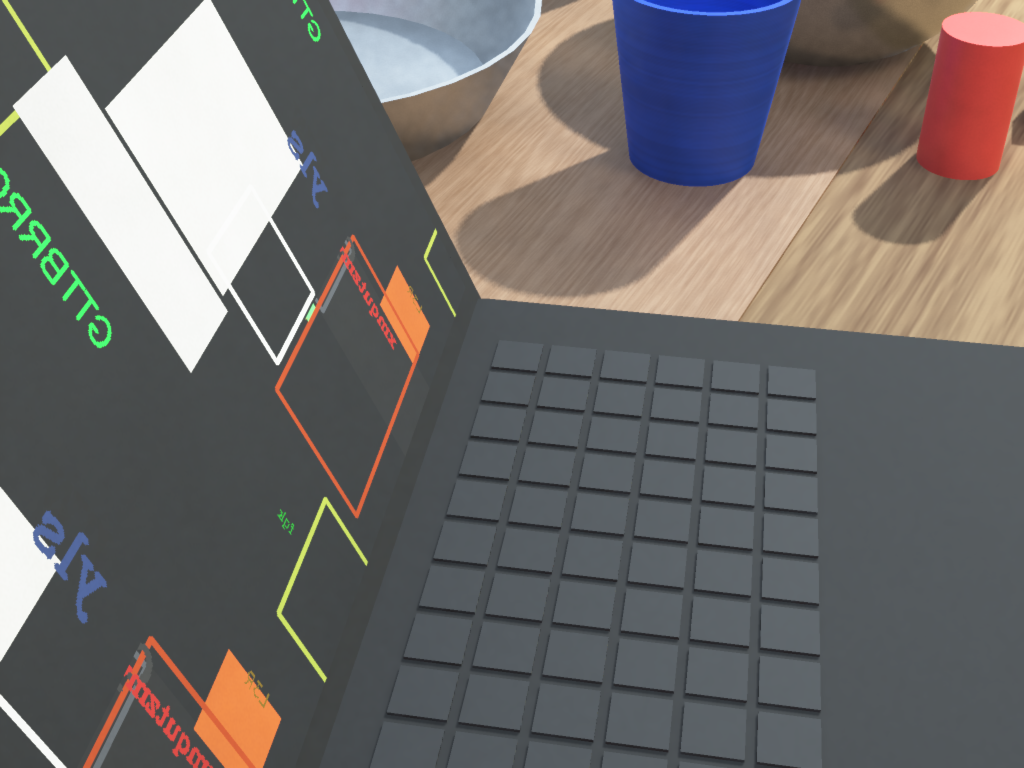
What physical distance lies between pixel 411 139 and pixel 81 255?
0.315 m

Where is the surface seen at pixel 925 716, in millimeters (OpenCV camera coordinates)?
(107, 86, 349)

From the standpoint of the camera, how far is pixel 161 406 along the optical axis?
312 millimetres

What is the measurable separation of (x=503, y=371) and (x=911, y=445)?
13.8cm

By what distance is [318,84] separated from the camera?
42.3cm

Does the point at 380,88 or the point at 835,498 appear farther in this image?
the point at 380,88

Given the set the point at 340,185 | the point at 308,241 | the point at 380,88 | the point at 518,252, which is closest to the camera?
the point at 308,241

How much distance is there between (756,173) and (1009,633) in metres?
0.286

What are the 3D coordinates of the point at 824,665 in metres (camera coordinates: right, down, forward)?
(0.084, 0.076, 0.363)

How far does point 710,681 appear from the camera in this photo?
358 mm

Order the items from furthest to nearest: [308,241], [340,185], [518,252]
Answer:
[518,252]
[340,185]
[308,241]

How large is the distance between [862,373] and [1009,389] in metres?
0.049

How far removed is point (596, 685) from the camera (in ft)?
1.174

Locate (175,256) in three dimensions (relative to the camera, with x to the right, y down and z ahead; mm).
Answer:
(-82, -31, 330)

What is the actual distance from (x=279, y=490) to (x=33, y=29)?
126 mm

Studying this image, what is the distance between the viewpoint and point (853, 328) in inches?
20.14

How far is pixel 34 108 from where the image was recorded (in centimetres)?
29.4

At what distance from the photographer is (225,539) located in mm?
322

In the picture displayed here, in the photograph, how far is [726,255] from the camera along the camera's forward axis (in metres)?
0.550

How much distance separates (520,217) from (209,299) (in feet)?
0.831

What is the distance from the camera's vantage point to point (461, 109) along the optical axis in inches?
23.83

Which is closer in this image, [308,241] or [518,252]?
[308,241]

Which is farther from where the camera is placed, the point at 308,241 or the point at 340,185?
the point at 340,185
